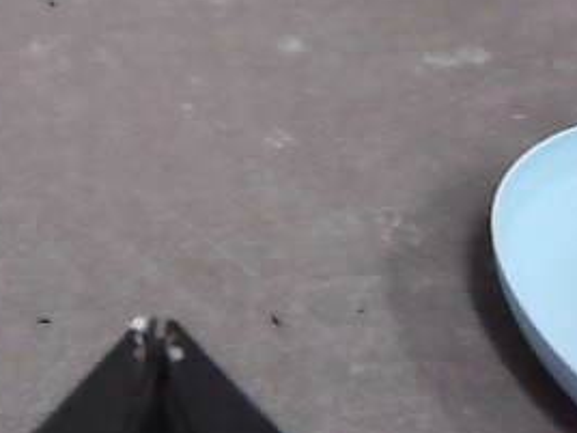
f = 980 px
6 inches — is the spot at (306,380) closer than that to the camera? no
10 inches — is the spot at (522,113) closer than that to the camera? no
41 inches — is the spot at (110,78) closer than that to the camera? yes
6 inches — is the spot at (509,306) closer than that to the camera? no
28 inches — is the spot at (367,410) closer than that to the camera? yes
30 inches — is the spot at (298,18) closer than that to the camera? yes
